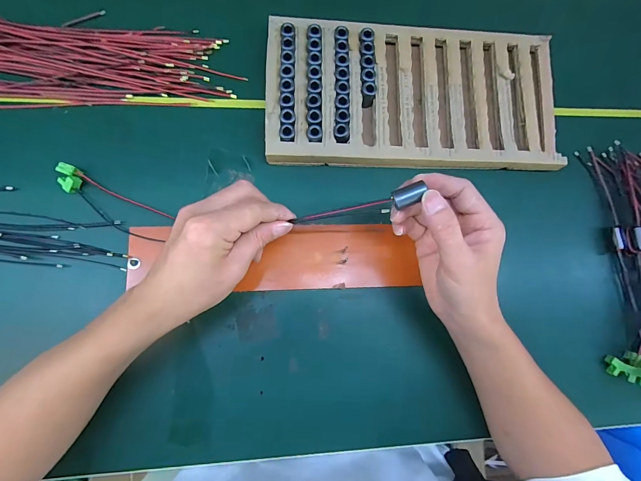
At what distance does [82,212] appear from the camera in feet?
1.174

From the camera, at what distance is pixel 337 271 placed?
0.364m

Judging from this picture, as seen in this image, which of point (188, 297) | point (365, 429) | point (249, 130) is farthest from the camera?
point (249, 130)

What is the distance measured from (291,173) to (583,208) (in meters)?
0.382

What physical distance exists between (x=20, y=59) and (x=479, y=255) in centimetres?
50.9

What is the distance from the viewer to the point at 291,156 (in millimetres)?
370

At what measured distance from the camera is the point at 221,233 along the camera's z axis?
0.250 metres

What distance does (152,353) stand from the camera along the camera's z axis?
0.330 m

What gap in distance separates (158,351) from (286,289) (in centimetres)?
14.2

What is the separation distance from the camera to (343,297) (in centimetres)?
36.1

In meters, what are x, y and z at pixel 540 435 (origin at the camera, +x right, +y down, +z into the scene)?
(0.207, 0.183, 0.298)

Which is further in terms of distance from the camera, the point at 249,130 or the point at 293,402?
the point at 249,130

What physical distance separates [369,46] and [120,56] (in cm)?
28.8

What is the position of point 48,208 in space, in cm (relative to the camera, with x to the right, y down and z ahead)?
(-29.1, -3.4, 35.8)

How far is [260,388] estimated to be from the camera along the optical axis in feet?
1.143

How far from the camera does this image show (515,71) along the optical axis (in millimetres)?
408

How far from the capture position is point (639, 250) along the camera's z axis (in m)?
0.381

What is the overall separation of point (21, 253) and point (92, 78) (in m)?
0.205

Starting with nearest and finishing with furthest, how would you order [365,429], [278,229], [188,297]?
[188,297]
[278,229]
[365,429]

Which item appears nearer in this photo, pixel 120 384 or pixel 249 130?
pixel 120 384

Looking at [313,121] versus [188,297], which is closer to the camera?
[188,297]

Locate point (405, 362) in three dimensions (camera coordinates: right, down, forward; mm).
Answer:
(96, 138, 362)

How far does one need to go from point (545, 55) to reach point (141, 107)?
20.02 inches
